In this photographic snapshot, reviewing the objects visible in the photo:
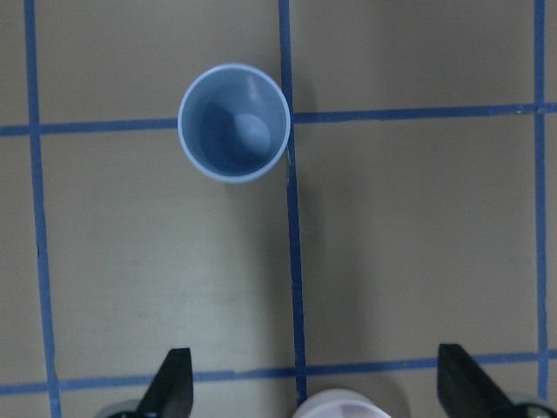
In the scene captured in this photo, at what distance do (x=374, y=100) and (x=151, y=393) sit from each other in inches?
13.23

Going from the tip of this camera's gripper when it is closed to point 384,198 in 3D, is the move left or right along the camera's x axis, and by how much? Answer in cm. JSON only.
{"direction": "right", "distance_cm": 8.7}

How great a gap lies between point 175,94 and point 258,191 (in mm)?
120

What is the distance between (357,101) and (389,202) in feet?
0.332

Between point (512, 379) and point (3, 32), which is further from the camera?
point (512, 379)

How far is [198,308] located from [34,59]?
0.922 feet

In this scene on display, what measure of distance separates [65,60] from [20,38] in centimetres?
4.7

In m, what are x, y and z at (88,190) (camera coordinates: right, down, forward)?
(-0.183, -0.019, 0.385)

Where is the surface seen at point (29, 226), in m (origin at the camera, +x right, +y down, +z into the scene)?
(-0.241, 0.015, 0.385)

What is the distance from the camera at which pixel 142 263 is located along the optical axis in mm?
389

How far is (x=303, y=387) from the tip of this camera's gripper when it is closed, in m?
0.264

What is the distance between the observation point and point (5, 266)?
387 millimetres

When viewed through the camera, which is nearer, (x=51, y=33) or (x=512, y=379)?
(x=51, y=33)

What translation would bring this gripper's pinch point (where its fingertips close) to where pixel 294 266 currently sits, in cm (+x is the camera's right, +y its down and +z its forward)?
(0.1, -0.4, 23.1)

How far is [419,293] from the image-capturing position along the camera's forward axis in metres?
0.394

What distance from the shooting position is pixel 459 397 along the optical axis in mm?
128

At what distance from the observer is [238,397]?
396 millimetres

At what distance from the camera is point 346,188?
388mm

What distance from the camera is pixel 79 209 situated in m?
0.385

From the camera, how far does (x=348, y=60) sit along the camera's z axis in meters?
0.381

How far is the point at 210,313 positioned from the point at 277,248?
9.1cm

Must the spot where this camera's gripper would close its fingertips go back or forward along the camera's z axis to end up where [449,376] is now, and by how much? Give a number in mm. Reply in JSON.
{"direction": "back", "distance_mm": 25}

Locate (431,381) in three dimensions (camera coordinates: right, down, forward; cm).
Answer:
(14.8, 16.9, 39.8)

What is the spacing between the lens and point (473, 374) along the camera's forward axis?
4.80 inches
